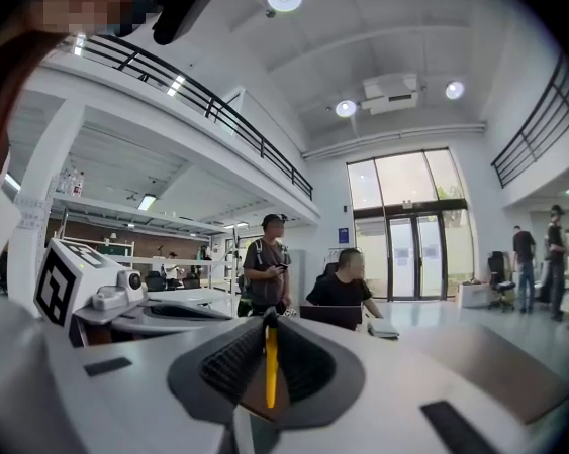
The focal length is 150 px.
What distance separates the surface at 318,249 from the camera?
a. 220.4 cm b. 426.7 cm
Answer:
b
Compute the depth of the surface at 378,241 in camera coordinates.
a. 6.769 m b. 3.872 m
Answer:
b
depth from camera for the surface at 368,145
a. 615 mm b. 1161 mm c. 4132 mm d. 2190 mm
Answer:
c
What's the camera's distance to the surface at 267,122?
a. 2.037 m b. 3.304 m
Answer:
b
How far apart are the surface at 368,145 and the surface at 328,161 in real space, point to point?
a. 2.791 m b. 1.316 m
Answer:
b
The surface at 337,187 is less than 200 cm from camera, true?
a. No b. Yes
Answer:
a
